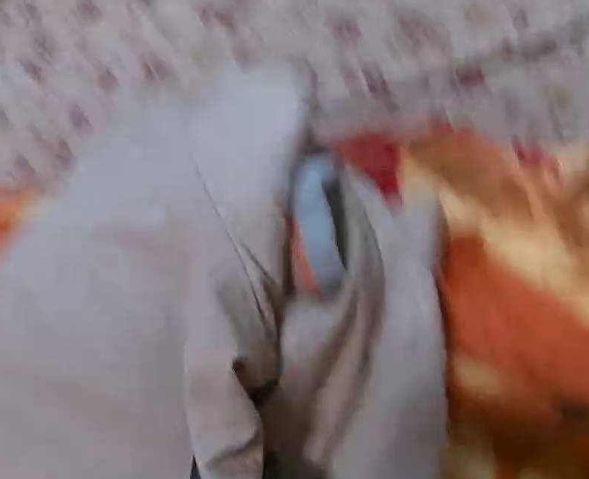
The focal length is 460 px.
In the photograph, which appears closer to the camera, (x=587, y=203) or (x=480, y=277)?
(x=480, y=277)

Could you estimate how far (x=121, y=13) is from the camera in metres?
0.454

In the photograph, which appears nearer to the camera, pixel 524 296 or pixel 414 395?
pixel 414 395

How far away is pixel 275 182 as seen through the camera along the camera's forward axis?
150mm

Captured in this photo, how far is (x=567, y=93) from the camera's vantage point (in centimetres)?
34.3

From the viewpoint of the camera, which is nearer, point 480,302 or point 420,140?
point 480,302

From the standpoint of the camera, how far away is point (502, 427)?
14.2cm

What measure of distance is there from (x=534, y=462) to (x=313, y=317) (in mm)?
95

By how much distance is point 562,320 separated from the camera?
0.180m

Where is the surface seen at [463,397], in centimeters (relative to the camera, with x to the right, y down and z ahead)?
(6.3, 5.4, 15.3)

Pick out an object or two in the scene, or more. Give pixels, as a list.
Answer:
- garment [70, 359]

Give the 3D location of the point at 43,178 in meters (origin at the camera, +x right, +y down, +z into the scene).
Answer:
(-0.302, -0.089, 0.506)

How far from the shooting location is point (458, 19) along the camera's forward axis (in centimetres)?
36.2

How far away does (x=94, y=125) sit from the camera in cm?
47.0

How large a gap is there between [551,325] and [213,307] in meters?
0.150

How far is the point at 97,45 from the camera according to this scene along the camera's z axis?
0.463 metres

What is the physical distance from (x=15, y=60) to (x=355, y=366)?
0.603 meters

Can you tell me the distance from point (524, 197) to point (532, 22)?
207mm
